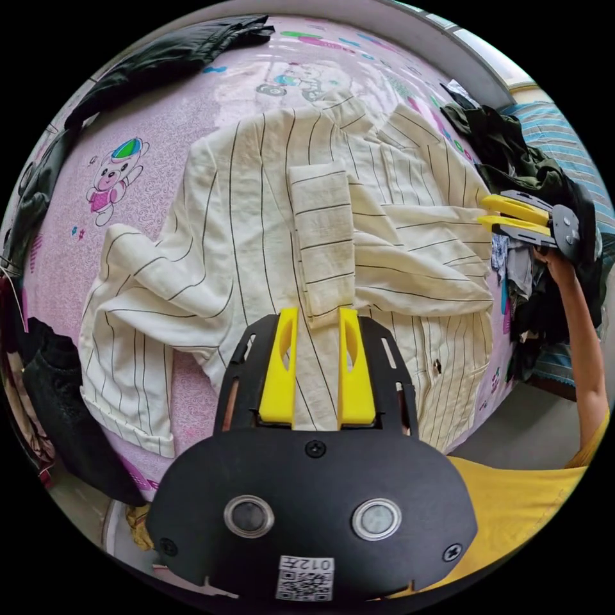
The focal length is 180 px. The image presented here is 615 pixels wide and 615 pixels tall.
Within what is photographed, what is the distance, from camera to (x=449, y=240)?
0.198 metres

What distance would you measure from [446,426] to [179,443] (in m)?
0.476

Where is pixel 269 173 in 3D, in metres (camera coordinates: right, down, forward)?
(-0.036, -0.120, 0.127)

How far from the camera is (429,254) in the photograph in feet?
0.638

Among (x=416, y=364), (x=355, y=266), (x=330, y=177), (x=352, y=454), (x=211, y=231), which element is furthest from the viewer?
(x=416, y=364)

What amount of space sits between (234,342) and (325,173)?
166 millimetres

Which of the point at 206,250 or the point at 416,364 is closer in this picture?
the point at 206,250

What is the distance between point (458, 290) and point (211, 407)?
34.0cm

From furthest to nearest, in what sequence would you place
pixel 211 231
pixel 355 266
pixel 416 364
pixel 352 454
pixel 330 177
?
pixel 416 364
pixel 355 266
pixel 330 177
pixel 211 231
pixel 352 454

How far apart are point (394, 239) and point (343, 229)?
78mm

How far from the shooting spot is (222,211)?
0.360ft

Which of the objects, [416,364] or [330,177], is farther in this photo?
[416,364]

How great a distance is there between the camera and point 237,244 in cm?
12.1

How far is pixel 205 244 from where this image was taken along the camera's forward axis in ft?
0.380

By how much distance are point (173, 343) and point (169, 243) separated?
90mm

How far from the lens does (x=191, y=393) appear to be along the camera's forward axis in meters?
0.160

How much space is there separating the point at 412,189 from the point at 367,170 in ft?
0.233

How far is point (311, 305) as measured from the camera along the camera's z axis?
0.156 meters

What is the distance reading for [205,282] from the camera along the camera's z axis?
118 mm

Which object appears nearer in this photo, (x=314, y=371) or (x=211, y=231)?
(x=211, y=231)

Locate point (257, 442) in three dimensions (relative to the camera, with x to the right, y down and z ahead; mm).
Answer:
(-17, 42, 47)

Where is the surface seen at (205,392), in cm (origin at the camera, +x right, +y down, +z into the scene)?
(-11.3, 8.6, 16.4)

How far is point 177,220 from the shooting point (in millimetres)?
127
